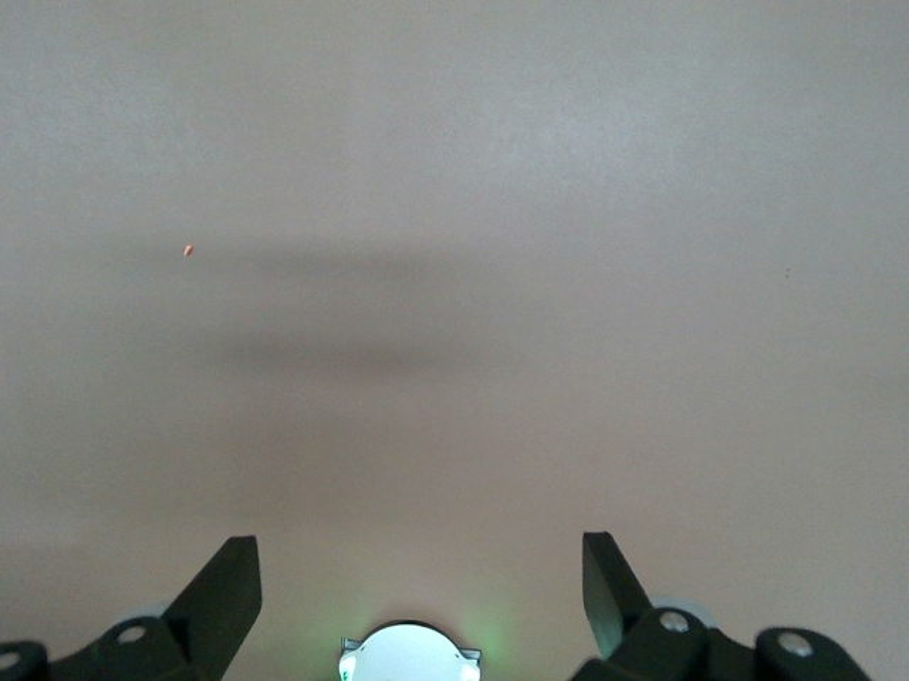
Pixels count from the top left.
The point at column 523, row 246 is 0.0 centimeters above the table.
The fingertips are 45.0 centimeters off the table.
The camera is 58.9 centimeters above the table.
